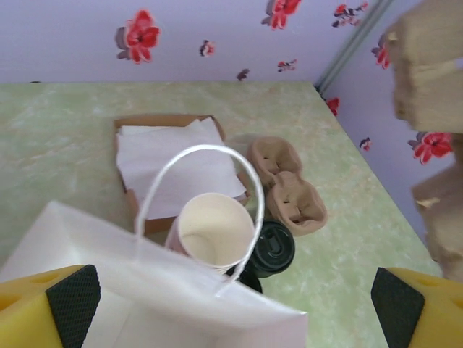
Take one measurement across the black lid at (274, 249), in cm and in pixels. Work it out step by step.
Real span ~ 7.9 cm
Opposite edges: (267, 271), (283, 226)
Apparent span = sqrt((283 - 267)**2 + (271 - 226)**2) = 48 px
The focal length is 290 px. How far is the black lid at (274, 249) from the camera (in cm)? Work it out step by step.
Depth = focal length * real span / apparent span = 290 * 7.9 / 48 = 47.7 cm
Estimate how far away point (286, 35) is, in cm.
72.6
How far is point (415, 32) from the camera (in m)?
0.139
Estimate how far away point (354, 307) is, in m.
0.529
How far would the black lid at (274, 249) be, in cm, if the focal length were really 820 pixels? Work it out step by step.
Depth = focal length * real span / apparent span = 820 * 7.9 / 48 = 135.0 cm
